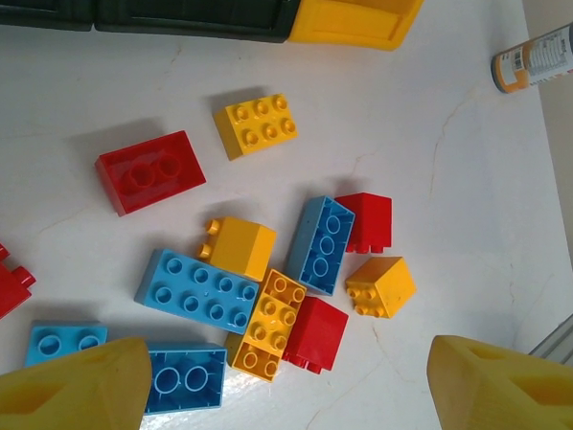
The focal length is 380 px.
Find the distance between the surface at x=12, y=189 and the camera. Give it in inches. Round it.

7 inches

Need depth of the surface at x=469, y=383 from the camera. Give it in inches. Round it.

3 inches

Which one is deeper in the image, the surface at x=122, y=260 or the surface at x=535, y=165?

the surface at x=535, y=165

Is the surface at x=250, y=107 located more distant from the camera compared to the surface at x=390, y=303? True or false?

false

depth of the surface at x=89, y=373
Give it in inches. Round it.

3 inches

Using depth, how far is the surface at x=390, y=303 from the surface at x=250, y=107, in inches? Round it.

7 inches

If I drew a straight line from the surface at x=535, y=165 to the surface at x=469, y=383, how long would it be, in inches? Round it.

22 inches

